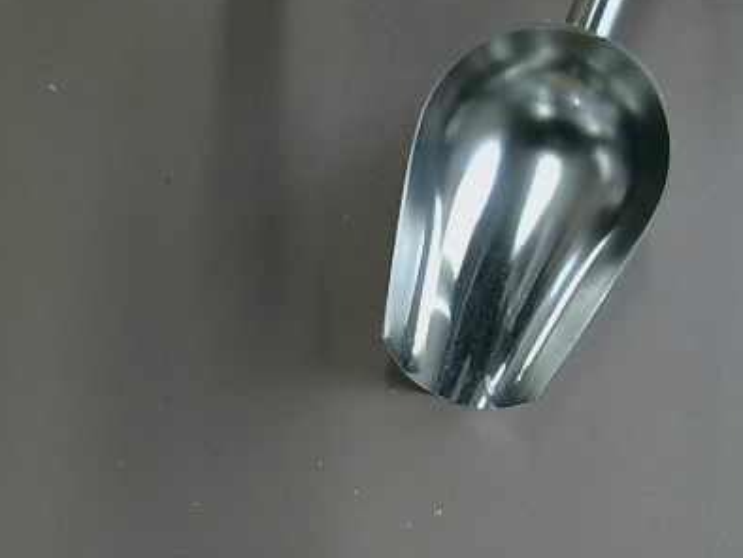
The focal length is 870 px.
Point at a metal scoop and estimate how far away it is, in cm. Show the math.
Position in the image: (540, 147)
Edge pixels: (414, 147), (655, 208)
Apparent size = √((655 − 414)² + (208 − 147)²) = 249 px
Actual size ≈ 9.5 cm
Depth = focal length × actual size ÷ apparent size = 870 × 9.5 ÷ 249 = 33.2 cm
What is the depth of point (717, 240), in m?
0.363
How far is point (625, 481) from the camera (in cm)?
35.9
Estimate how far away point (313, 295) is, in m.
0.368
